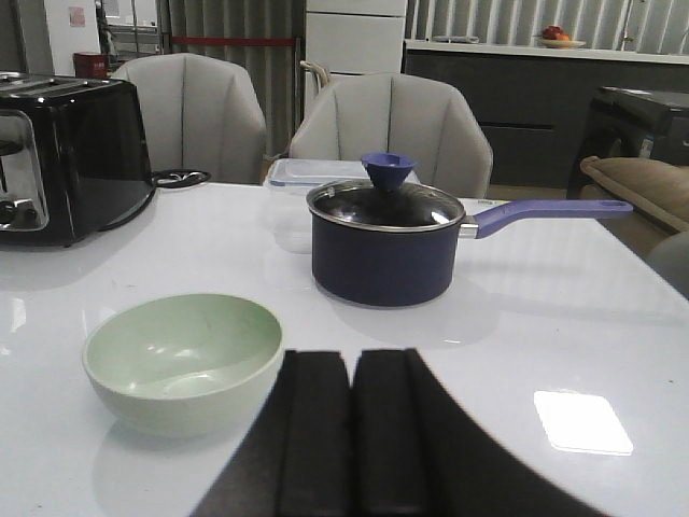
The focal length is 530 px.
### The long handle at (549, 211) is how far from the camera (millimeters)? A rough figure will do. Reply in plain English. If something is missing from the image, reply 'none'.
570 millimeters, roughly.

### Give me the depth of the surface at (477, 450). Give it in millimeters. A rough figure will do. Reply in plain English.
79 millimeters, roughly.

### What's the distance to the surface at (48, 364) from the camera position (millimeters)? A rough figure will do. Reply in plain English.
436 millimeters, roughly.

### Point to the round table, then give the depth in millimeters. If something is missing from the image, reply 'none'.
none

